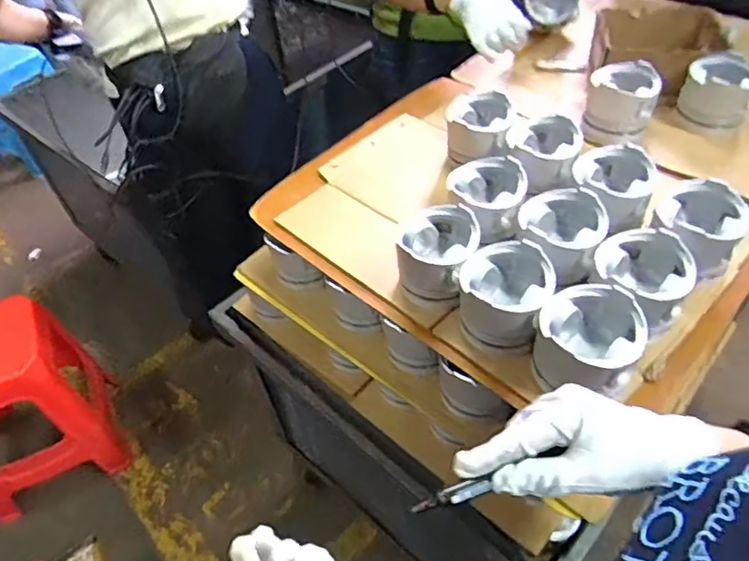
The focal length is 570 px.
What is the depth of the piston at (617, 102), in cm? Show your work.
Edge pixels: (622, 62), (622, 141)
Actual span ≈ 13.1 cm
Apparent span = 141 - 62 = 79 px
Distance from the camera = focal length * actual span / apparent span = 570 * 13.1 / 79 = 94.5 cm
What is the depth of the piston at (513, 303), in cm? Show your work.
Edge pixels: (510, 240), (509, 353)
Actual span ≈ 13.4 cm
Apparent span = sqrt((510 - 509)^2 + (353 - 240)^2) = 113 px
Distance from the camera = focal length * actual span / apparent span = 570 * 13.4 / 113 = 67.6 cm
